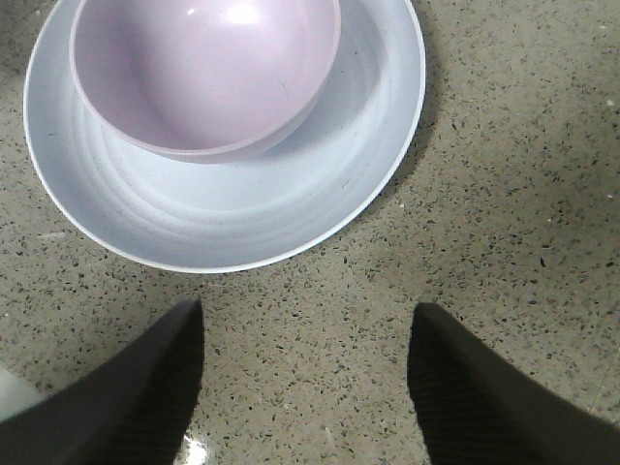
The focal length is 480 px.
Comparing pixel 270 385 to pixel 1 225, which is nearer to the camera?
pixel 270 385

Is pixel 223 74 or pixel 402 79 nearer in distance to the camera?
pixel 402 79

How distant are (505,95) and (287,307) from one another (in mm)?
173

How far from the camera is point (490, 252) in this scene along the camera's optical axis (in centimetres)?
25.2

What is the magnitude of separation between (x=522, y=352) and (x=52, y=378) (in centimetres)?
24.7

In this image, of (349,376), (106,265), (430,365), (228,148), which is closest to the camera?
(430,365)

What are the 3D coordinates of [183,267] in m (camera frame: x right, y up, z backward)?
(-0.063, -0.026, -0.239)

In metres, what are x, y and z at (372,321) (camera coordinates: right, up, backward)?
(0.033, -0.055, -0.249)

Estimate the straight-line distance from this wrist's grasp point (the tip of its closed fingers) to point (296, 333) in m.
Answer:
0.136

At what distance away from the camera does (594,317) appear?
239 millimetres

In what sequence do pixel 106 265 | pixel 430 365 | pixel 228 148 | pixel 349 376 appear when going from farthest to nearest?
1. pixel 106 265
2. pixel 349 376
3. pixel 228 148
4. pixel 430 365

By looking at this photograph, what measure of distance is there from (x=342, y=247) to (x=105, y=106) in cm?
13.9

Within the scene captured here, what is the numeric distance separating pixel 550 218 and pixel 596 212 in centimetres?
2.3

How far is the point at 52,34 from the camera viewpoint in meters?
0.276

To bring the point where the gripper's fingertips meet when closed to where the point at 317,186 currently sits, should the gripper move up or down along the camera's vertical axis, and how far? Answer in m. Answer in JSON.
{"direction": "up", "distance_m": 0.046}

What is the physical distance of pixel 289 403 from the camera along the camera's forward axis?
9.61 inches

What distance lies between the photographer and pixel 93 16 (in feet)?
0.797

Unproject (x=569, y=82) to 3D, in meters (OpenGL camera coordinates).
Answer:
(0.149, 0.076, -0.275)

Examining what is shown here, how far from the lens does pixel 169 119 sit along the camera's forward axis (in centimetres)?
26.8

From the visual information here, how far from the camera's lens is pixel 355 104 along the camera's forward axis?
10.63 inches

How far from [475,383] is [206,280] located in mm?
202

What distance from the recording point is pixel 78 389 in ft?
0.250

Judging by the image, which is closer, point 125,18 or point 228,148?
point 228,148

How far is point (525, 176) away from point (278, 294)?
149 millimetres

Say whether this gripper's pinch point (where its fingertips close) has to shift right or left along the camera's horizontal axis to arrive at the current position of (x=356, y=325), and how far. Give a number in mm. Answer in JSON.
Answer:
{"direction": "right", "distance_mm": 25}

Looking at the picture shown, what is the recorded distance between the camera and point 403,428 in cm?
23.5

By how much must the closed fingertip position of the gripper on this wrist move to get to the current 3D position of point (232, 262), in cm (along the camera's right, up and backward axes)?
(-3.9, 0.7, -11.9)
